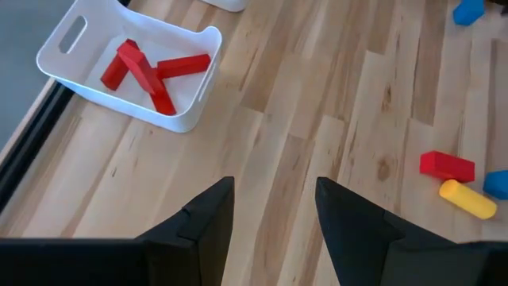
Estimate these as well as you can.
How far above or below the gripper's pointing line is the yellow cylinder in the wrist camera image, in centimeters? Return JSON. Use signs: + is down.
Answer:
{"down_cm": 13.6}
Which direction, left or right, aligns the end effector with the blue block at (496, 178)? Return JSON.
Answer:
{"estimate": "right"}
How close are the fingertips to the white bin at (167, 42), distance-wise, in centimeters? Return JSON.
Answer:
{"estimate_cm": 36.6}
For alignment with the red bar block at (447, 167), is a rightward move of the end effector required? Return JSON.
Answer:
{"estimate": true}
